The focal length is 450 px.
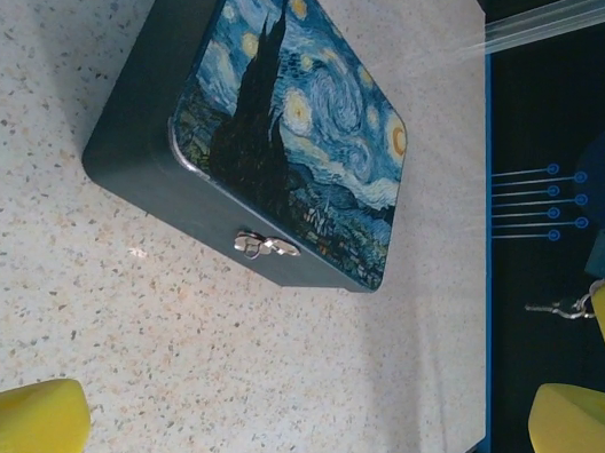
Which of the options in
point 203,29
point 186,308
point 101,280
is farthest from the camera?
point 186,308

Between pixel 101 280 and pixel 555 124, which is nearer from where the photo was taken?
pixel 101 280

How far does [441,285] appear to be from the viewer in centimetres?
56.2

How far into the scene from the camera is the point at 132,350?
0.23 metres

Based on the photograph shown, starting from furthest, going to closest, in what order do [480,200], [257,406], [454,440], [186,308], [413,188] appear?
[480,200], [454,440], [413,188], [257,406], [186,308]

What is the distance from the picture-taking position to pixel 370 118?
0.28 metres

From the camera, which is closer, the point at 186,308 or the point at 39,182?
the point at 39,182

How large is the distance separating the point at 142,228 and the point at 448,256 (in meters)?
0.45

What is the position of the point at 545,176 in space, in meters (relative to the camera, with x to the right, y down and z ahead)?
(0.405, -0.083, 0.740)

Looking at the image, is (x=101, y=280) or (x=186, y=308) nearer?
(x=101, y=280)

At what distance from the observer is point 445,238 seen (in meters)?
0.58

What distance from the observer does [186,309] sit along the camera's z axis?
255 millimetres

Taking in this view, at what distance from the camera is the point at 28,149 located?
19.4 cm

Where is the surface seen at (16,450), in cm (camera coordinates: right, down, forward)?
(-4.7, 3.7, 7.1)

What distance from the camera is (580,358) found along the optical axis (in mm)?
669

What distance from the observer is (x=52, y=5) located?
20.6cm

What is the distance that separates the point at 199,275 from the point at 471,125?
564mm

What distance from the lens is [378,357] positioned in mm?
426

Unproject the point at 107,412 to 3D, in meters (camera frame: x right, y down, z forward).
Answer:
(-0.096, 0.091, 0.214)

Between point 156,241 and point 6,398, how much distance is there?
0.544 feet

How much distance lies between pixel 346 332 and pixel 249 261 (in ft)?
0.48

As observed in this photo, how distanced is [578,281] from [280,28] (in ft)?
2.20

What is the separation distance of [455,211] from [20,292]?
0.54m
